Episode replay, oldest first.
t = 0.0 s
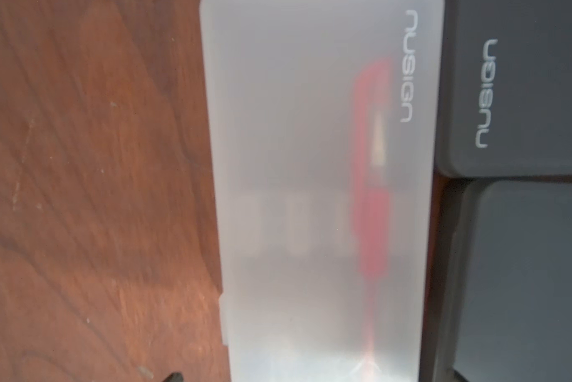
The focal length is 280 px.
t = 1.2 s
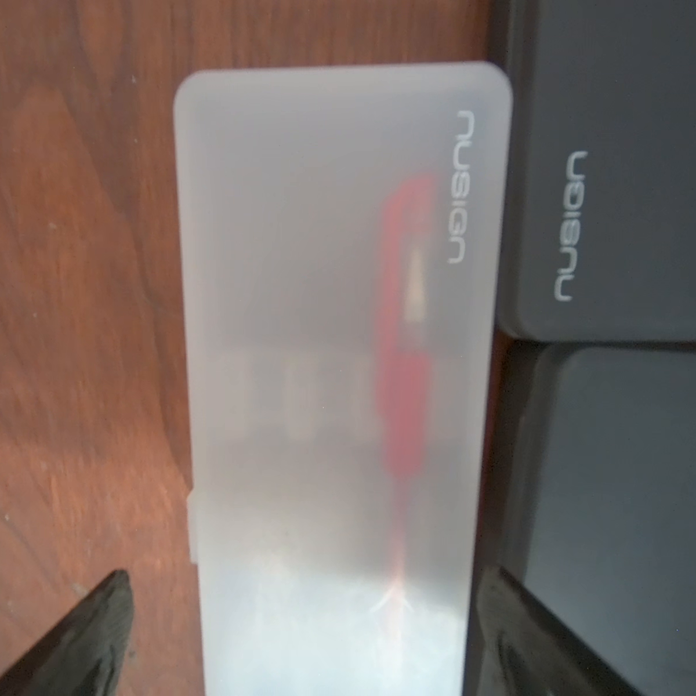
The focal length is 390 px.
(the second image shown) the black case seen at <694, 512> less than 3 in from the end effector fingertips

No

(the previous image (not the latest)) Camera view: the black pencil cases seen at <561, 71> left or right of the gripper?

Right

